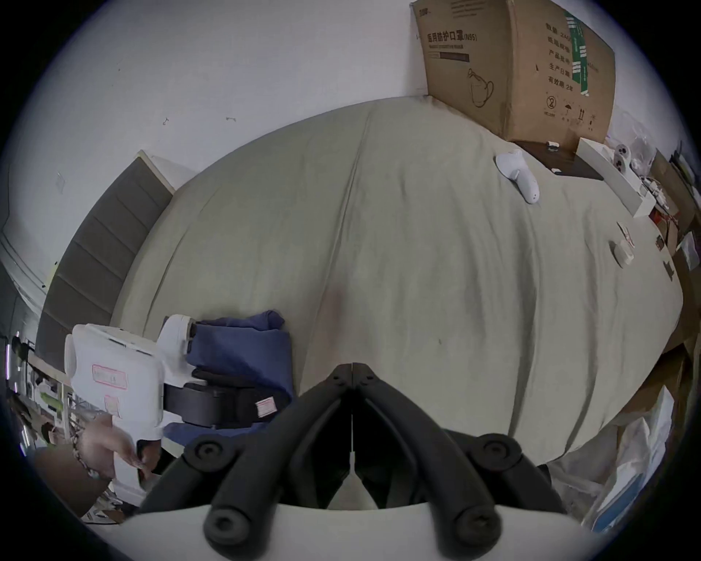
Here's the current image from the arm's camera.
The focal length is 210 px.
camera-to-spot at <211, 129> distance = 69.9 centimetres.
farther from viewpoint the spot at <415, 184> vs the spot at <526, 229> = The spot at <415, 184>.
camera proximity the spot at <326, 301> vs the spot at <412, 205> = The spot at <326, 301>.
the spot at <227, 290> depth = 30.0 centimetres.
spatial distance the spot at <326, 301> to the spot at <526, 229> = 29.7 centimetres.
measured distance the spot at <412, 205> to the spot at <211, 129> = 109.5 centimetres.
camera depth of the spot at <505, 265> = 20.6 centimetres.
